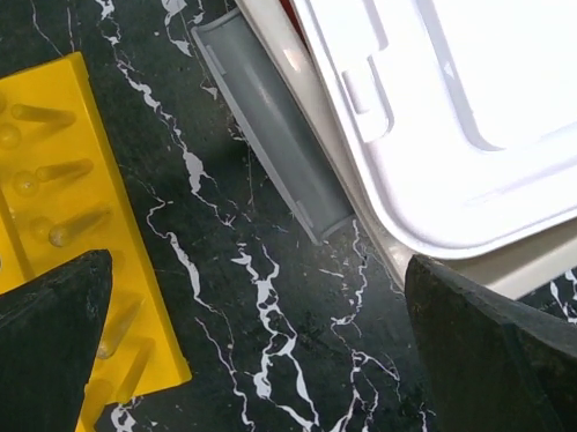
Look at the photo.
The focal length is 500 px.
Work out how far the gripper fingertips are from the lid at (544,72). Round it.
0.13 m.

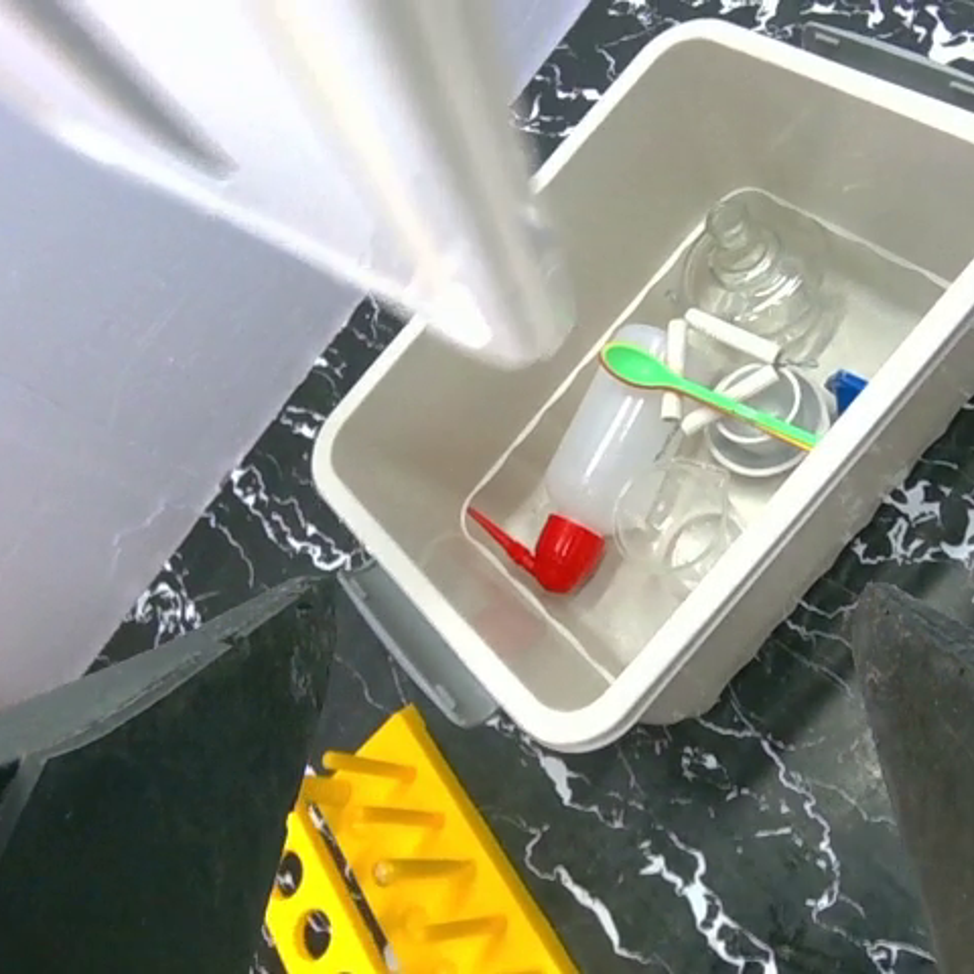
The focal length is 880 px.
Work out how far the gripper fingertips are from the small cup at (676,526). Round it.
0.33 m.

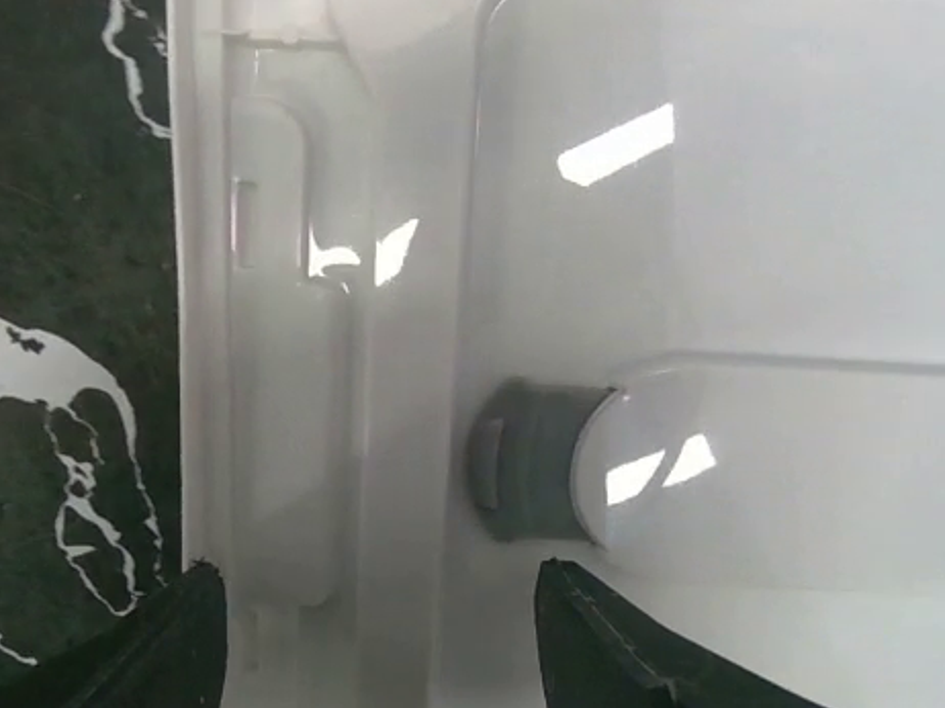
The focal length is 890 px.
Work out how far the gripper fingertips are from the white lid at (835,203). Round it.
0.10 m.

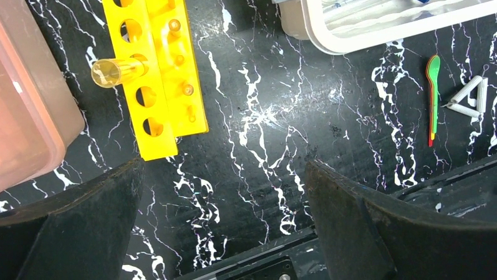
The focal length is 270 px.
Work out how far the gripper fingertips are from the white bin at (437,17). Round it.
0.23 m.

